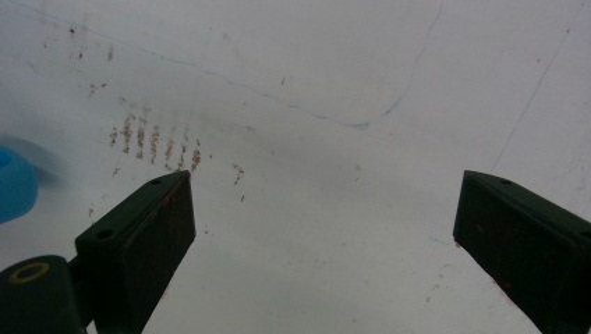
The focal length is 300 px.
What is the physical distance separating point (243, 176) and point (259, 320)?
12.3 cm

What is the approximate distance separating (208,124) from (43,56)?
0.130m

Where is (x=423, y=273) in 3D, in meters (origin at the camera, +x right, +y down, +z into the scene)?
(0.091, 0.076, 0.214)

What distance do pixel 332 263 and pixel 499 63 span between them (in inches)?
6.62

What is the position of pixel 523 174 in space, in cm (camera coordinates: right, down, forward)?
(14.4, 0.5, 18.9)

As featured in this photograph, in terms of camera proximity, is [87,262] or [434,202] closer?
[87,262]

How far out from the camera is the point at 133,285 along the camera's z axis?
6.3 cm

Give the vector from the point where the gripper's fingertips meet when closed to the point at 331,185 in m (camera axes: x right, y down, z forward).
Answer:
(0.016, 0.007, 0.097)

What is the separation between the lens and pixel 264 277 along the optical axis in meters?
0.234

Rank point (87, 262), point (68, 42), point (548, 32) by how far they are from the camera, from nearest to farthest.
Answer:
point (87, 262)
point (548, 32)
point (68, 42)

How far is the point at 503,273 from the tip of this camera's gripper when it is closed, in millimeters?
61

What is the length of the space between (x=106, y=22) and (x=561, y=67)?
28.5cm

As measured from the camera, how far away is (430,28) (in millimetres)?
178

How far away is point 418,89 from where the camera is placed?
0.612 ft

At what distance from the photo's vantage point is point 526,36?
0.172 m

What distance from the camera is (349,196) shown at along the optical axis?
0.209 meters

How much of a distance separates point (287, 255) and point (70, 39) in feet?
0.715

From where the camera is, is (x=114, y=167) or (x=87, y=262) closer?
(x=87, y=262)

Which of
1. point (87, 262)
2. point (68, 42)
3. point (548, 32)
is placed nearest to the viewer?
point (87, 262)

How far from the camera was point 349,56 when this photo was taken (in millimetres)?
188

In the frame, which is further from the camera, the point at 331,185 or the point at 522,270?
the point at 331,185

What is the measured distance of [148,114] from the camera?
0.216m

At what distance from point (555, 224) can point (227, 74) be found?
0.607ft

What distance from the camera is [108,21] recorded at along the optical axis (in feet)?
0.668

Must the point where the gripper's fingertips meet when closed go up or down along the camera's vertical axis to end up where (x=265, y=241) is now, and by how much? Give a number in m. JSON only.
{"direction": "down", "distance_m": 0.049}

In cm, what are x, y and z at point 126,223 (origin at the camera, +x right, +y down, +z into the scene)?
(-3.7, 1.2, 6.6)

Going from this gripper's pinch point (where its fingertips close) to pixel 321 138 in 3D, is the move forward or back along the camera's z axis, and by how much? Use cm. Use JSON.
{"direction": "forward", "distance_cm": 9.0}
